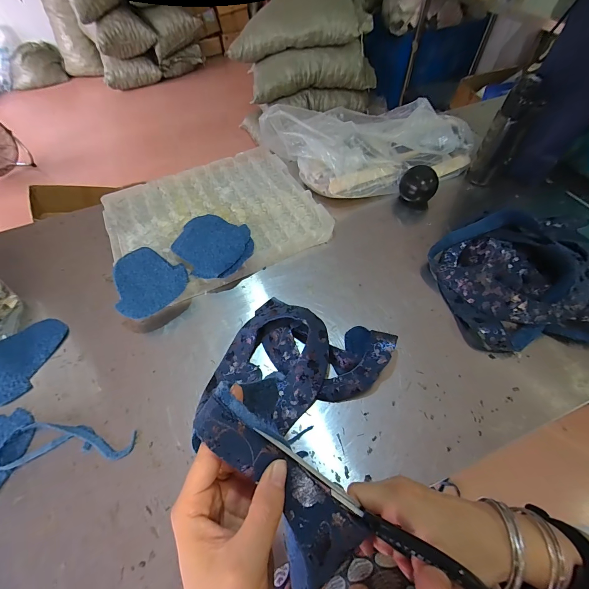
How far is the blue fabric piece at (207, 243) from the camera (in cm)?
58.2
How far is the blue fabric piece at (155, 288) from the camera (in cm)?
53.8
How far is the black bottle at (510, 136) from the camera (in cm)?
62.0
